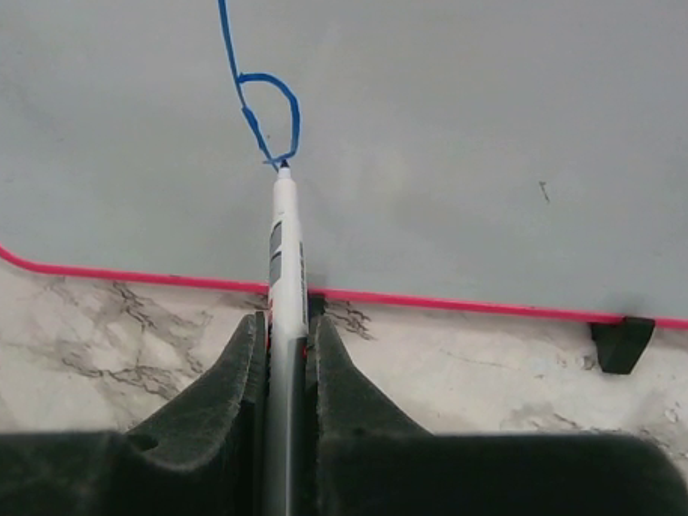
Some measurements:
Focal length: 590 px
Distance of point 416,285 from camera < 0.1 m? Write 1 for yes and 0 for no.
0
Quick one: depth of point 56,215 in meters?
About 0.244 m.
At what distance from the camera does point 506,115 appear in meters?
About 0.203 m.
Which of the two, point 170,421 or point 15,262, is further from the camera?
Point 15,262.
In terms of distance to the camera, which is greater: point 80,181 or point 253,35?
Point 80,181.
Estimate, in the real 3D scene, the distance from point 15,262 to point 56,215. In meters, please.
About 0.043 m.
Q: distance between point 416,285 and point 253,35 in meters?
About 0.128 m.
